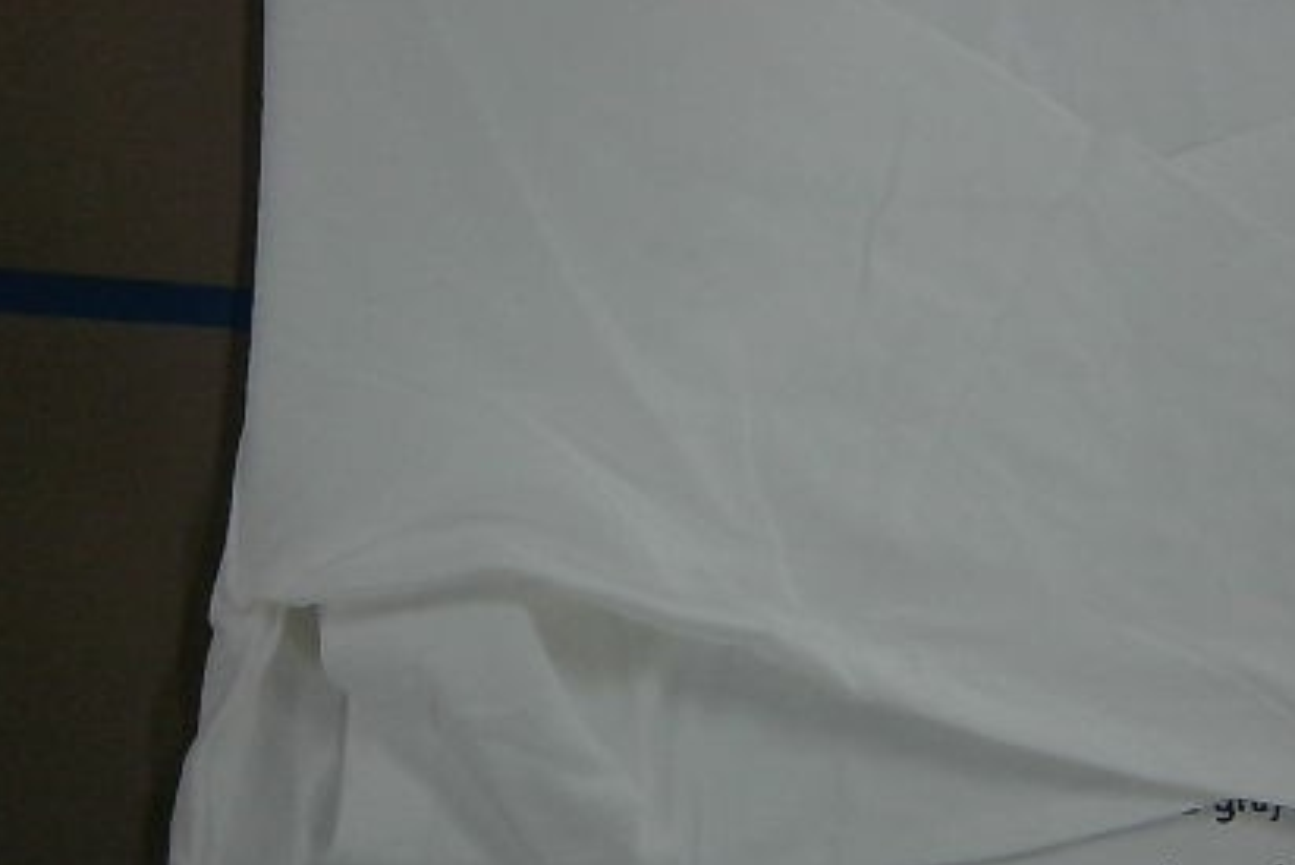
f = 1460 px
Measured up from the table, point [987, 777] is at 0.000 m.
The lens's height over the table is 0.355 m.
